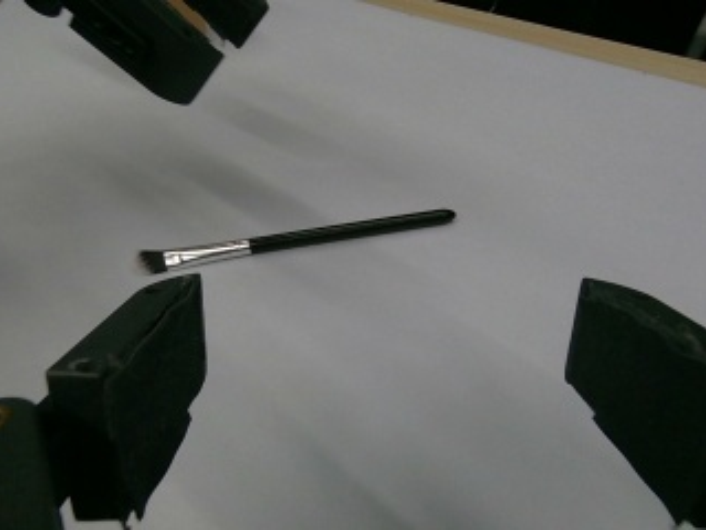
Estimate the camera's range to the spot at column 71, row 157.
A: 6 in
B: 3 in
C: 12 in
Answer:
C
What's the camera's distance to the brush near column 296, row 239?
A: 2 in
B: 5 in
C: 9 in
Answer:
C
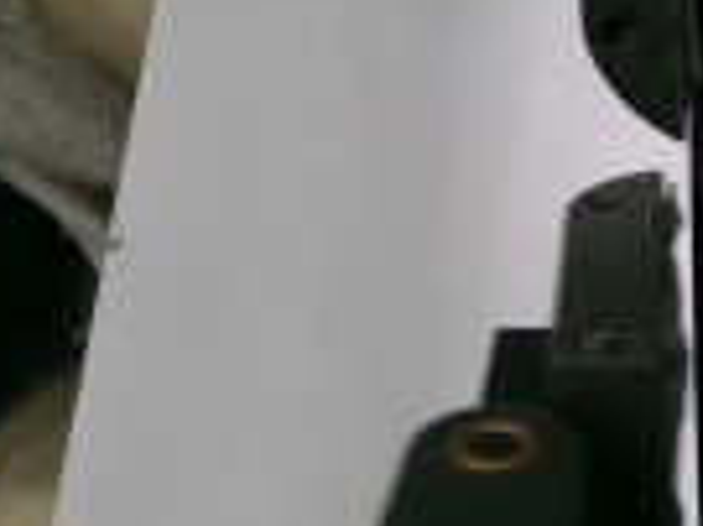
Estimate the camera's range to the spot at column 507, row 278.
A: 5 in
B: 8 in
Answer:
B
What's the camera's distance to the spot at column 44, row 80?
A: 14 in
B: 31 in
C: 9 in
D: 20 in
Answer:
A
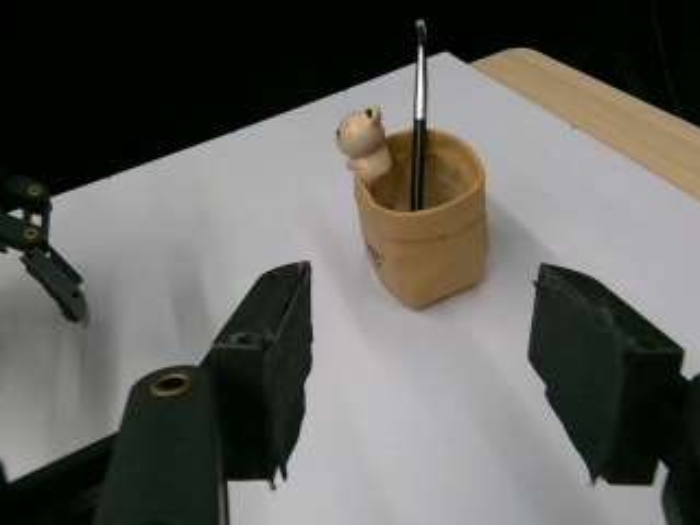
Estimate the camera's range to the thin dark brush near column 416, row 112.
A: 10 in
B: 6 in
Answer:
A
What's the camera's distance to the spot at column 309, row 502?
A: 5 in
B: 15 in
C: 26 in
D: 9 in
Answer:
D
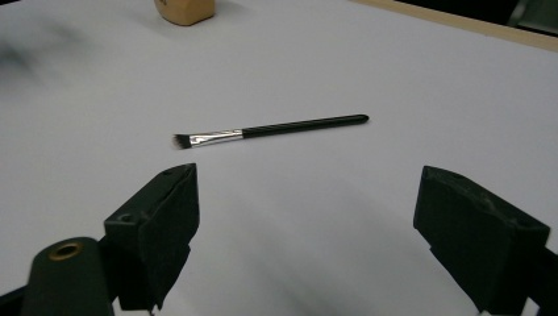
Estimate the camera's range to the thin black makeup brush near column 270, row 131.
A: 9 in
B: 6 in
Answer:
A
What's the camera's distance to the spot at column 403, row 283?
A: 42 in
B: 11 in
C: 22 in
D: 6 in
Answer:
D
